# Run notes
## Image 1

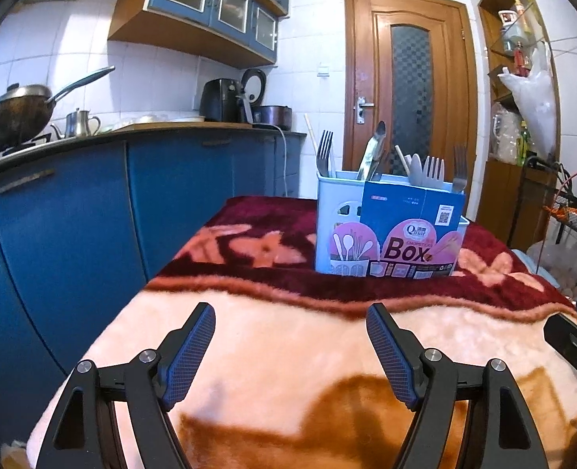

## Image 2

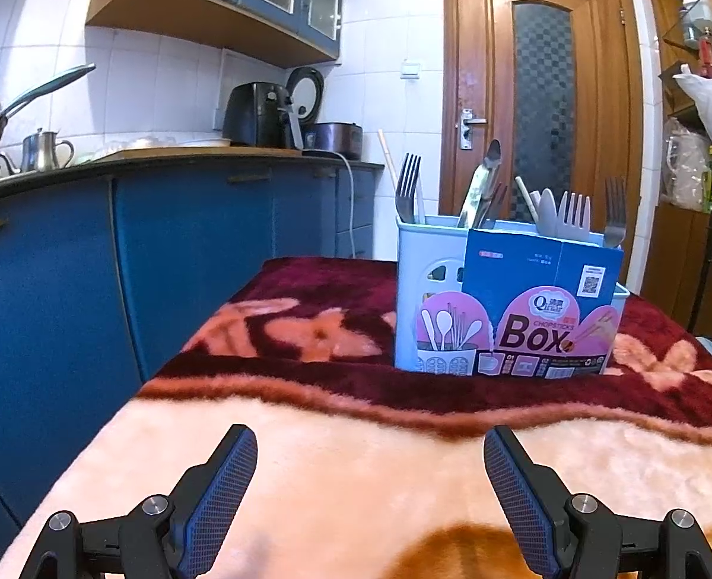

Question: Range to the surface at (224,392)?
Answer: Approximately 0.229 m.

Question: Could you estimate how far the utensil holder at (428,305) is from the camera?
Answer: Approximately 0.245 m.

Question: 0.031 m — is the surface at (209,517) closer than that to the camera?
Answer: Nope.

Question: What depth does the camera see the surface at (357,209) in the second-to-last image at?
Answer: Approximately 0.236 m.

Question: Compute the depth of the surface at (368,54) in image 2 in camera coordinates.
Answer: About 1.451 m from the camera.

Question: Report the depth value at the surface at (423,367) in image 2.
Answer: Its depth is about 0.263 m.

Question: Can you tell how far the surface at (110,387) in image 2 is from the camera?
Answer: The surface at (110,387) in image 2 sits about 0.540 m away.

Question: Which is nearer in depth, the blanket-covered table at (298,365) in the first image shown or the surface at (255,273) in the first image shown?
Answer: Going with the blanket-covered table at (298,365) in the first image shown.

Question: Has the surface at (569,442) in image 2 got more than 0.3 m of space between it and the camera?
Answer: Nope.

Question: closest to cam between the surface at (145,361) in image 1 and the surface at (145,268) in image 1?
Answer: That's the surface at (145,361) in image 1.

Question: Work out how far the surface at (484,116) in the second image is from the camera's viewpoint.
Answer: It's about 1.333 m away.

